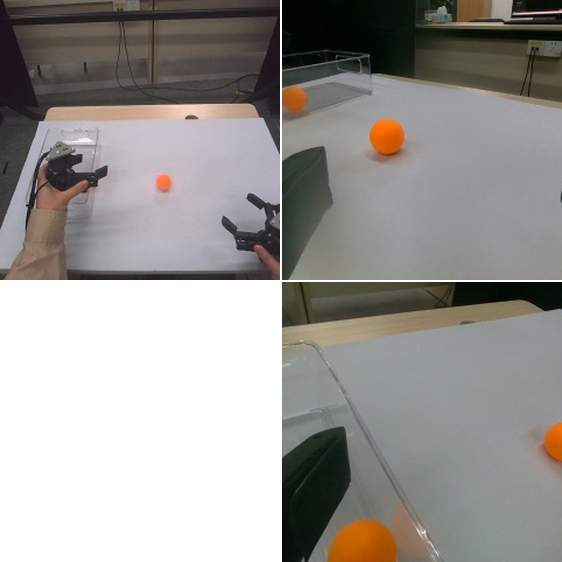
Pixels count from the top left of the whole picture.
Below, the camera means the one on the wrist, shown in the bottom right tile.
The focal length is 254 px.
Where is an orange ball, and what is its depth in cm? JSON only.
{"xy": [361, 542], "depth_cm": 14.5}
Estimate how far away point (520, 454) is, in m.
0.26
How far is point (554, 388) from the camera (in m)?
0.36
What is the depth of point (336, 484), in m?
0.08
